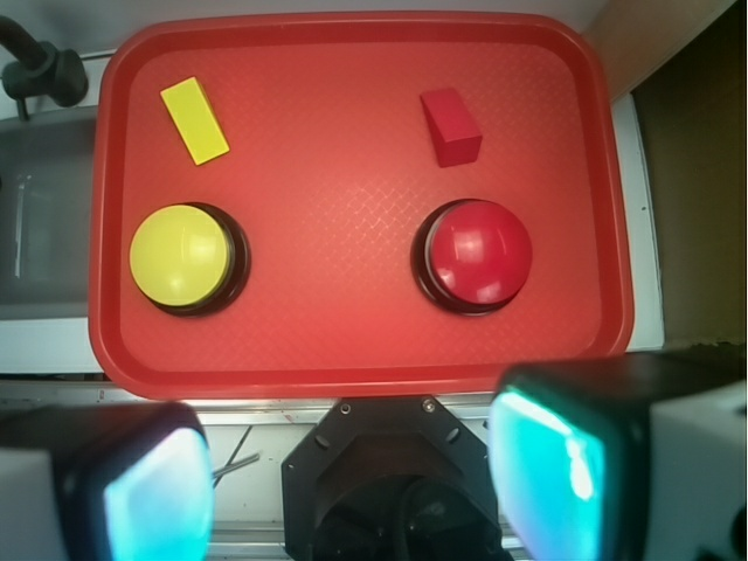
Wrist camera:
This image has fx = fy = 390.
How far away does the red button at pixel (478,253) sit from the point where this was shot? 268 millimeters
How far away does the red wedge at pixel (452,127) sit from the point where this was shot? 288 millimeters
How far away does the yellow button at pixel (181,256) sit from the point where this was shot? 264 millimeters
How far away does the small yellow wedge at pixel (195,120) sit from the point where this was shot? 291 millimeters
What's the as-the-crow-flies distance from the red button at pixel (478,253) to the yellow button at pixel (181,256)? 206 millimeters
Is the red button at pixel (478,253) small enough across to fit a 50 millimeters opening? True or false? False
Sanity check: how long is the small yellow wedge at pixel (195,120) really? 62 millimeters
